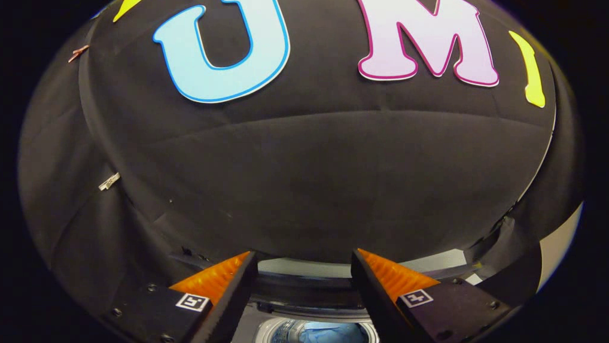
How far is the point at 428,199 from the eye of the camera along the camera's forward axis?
17.56 inches

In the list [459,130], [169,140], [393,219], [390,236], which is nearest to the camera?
[459,130]

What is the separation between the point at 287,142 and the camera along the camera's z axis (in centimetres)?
39.1

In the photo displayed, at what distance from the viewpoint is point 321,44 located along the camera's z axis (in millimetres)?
264

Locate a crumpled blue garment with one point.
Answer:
(329, 340)

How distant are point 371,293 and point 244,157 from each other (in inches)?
15.67

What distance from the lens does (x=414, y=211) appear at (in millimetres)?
478

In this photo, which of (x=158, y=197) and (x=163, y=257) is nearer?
(x=158, y=197)

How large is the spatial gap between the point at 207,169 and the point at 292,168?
0.226m

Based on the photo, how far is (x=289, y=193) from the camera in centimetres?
48.1

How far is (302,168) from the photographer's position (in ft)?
1.408

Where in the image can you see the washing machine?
(312, 310)

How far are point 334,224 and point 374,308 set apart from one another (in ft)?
1.563

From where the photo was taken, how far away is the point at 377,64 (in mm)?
275

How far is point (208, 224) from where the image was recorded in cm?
64.2

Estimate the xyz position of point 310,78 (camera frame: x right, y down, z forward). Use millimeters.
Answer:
(11, -186, 308)

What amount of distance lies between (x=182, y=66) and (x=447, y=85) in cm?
53.3

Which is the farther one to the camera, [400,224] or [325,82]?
[400,224]

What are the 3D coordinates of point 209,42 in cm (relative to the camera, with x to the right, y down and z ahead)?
(-18.2, -28.6, 26.1)
